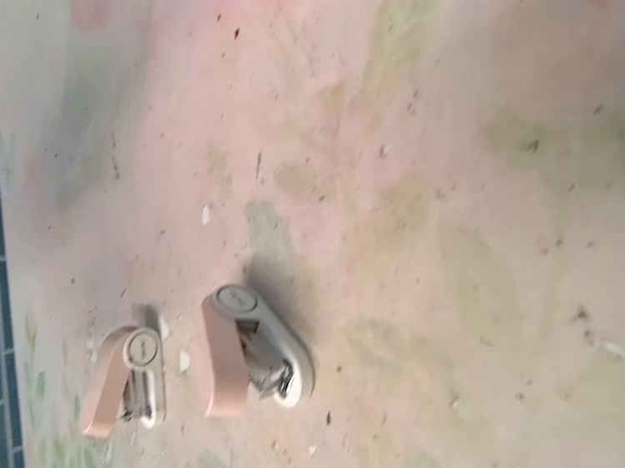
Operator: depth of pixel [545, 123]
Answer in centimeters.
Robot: Depth: 16.8 centimeters.
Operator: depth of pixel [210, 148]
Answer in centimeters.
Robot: Depth: 32.3 centimeters.
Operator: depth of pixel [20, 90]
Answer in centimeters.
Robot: Depth: 66.2 centimeters.
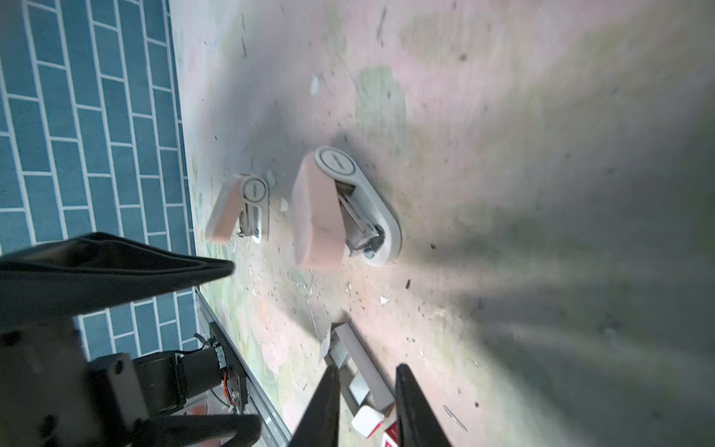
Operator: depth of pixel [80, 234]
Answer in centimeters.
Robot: Depth: 52.3 centimeters.
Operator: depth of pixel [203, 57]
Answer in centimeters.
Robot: Depth: 37.0 centimeters.
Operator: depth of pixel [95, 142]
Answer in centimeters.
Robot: Depth: 52.2 centimeters.
